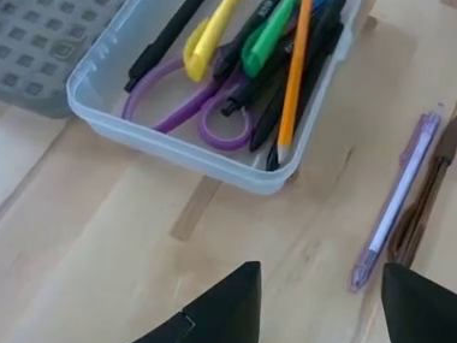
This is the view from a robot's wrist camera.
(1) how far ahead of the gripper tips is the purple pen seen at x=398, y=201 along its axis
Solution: 0.149 m
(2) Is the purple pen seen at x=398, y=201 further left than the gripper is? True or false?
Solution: false
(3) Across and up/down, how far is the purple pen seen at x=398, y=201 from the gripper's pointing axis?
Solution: right 0.063 m, then down 0.026 m
